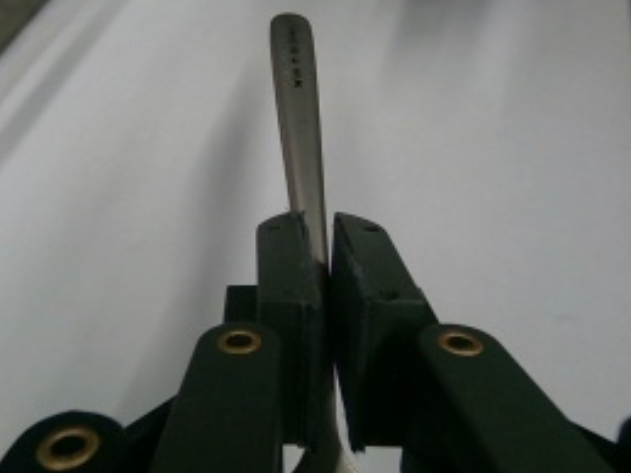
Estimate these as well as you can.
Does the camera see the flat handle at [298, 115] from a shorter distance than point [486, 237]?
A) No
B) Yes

B

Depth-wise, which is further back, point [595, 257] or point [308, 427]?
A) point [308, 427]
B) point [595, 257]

B

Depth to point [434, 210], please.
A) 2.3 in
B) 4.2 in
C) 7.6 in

C

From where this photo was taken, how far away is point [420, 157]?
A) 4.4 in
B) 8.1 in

B

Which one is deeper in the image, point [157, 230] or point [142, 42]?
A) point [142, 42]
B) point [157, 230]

A

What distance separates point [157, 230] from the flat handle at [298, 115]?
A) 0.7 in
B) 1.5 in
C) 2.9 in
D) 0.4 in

C

